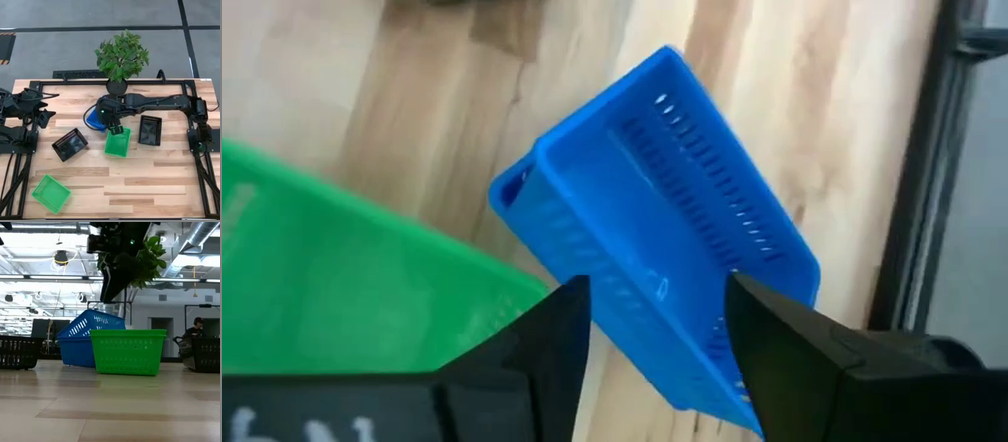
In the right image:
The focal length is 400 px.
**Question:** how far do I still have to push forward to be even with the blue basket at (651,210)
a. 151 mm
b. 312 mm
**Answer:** a

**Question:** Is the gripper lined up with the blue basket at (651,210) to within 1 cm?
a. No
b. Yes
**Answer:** a

